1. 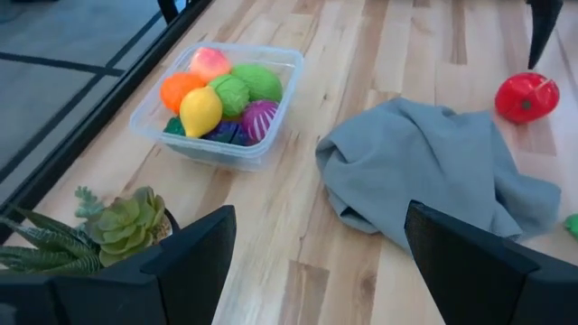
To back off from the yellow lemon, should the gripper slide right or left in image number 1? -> right
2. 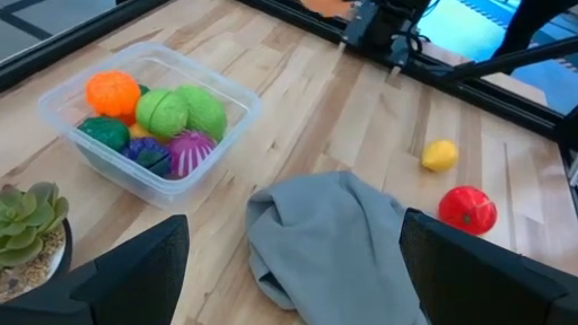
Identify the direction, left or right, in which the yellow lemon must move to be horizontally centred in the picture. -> left
